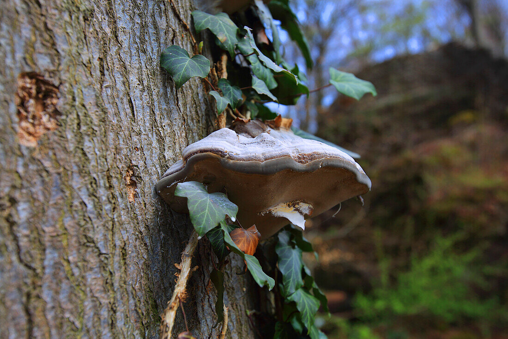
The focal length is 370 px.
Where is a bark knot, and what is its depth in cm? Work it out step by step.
Location: (35, 107)
Opposite edges: (34, 146), (36, 72)
Apparent size = √((36 - 34)² + (146 - 72)²) = 74 px
Real size ≈ 6.0 cm
Depth = focal length × real size / apparent size = 370 × 6.0 / 74 = 30.0 cm
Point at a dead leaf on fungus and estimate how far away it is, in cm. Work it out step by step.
Location: (246, 239)
Opposite edges: (232, 231), (257, 246)
Apparent size = √((257 - 232)² + (246 - 231)²) = 29 px
Real size ≈ 2.9 cm
Depth = focal length × real size / apparent size = 370 × 2.9 / 29 = 37.0 cm
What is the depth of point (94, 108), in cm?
33.6
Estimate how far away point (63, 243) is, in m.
0.30
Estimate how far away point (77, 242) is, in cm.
31.1
